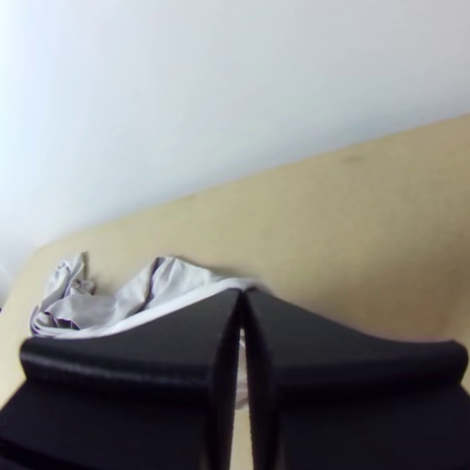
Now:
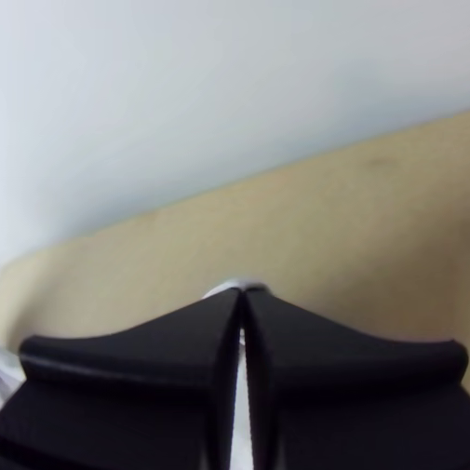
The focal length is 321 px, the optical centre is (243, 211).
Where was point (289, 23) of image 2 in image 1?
[301, 68]
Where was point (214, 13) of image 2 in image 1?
[253, 58]
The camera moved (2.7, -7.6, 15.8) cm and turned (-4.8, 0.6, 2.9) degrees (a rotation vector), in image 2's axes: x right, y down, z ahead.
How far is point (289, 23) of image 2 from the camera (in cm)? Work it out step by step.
Same point in image 1: (301, 68)
Lens distortion: too large to triangulate
Depth ≈ 26.8 cm
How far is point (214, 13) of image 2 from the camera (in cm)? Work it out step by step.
Same point in image 1: (253, 58)
Lens distortion: too large to triangulate
Depth ≈ 26.6 cm
